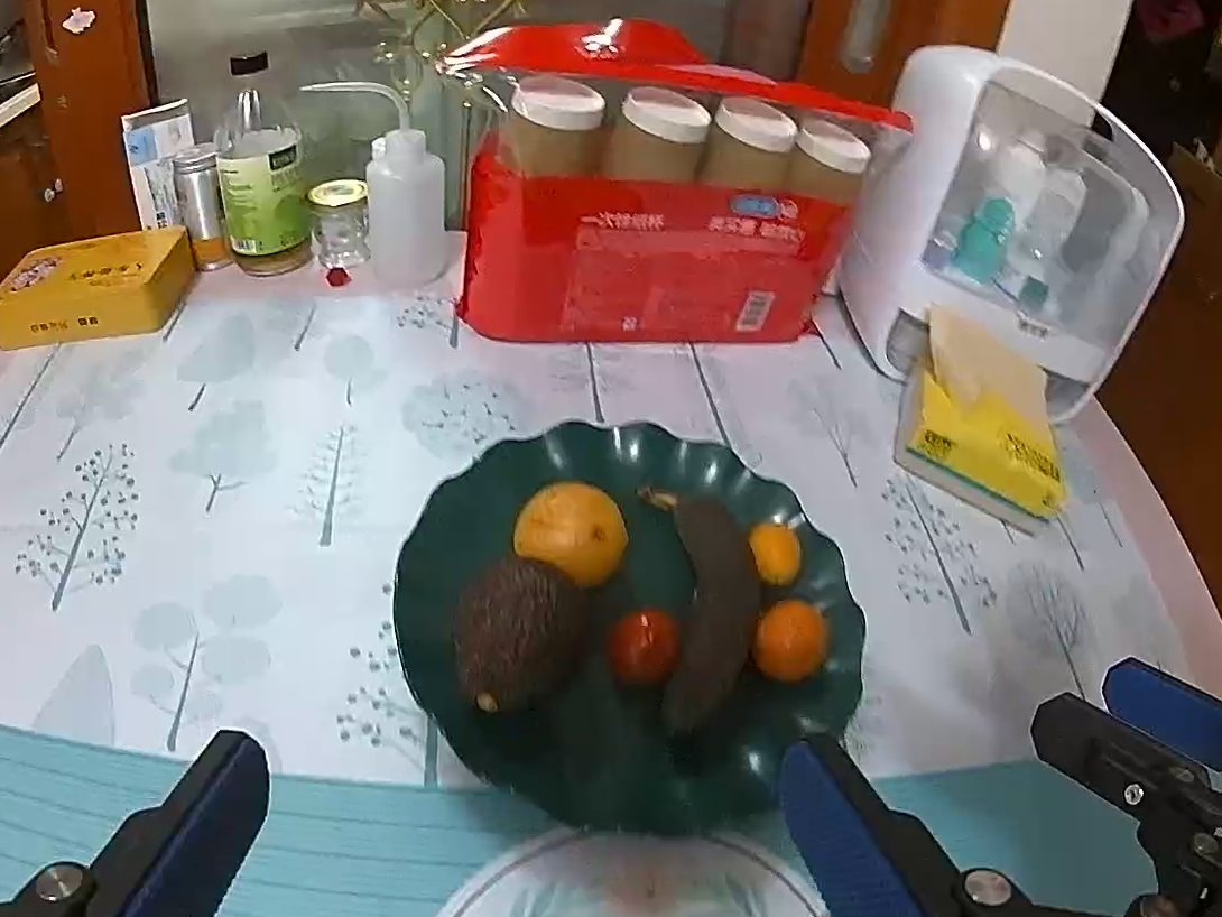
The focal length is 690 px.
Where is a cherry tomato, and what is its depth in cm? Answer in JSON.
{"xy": [641, 645], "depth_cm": 30.9}
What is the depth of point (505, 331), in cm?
48.1
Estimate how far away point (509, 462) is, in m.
0.387
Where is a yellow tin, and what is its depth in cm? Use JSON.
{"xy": [89, 287], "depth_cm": 45.0}
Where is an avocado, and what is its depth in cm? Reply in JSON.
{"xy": [514, 630], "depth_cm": 28.6}
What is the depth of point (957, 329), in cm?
41.1
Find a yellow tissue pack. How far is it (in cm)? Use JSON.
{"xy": [984, 438], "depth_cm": 39.9}
